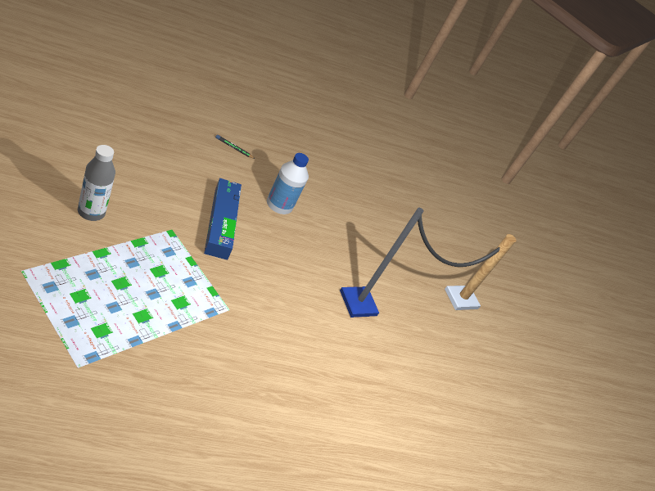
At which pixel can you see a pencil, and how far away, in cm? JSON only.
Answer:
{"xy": [233, 146], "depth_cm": 164.0}

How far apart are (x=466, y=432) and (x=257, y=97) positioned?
3.160 feet

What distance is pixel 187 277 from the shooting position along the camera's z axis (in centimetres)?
134.3

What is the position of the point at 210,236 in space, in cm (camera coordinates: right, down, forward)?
(-22.4, -1.7, 138.5)

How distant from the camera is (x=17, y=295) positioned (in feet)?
3.883

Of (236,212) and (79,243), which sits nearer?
(79,243)

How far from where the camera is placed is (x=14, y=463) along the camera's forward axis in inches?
39.60

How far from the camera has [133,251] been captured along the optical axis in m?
1.337

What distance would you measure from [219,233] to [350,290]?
0.287 metres

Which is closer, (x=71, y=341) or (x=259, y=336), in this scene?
(x=71, y=341)

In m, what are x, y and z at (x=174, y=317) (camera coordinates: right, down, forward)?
(-0.269, 0.128, 1.272)

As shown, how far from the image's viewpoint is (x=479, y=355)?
4.921 ft

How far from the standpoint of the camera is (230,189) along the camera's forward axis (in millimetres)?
1496

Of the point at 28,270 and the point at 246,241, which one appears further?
the point at 246,241

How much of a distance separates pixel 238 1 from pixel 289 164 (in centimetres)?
83.4

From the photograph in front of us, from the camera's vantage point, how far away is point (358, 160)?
5.901 ft

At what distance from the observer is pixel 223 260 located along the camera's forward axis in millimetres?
1406

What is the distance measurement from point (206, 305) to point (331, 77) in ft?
3.074

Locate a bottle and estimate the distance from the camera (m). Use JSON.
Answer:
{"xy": [97, 185], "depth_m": 1.285}
